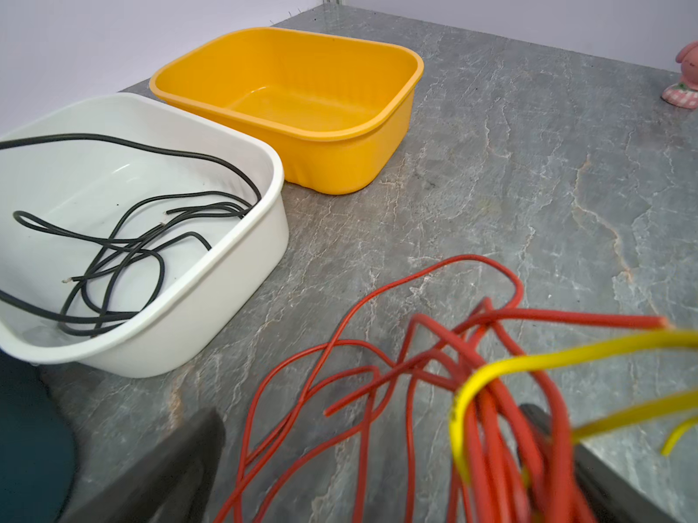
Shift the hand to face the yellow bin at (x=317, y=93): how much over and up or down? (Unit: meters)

left by 0.050 metres, up by 0.094 metres

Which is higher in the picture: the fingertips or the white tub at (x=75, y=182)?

the white tub at (x=75, y=182)

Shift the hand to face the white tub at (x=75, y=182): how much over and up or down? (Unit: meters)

left by 0.262 metres, up by 0.024 metres

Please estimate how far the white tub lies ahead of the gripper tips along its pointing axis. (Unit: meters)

0.215 metres

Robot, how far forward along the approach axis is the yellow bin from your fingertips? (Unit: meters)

0.347 metres

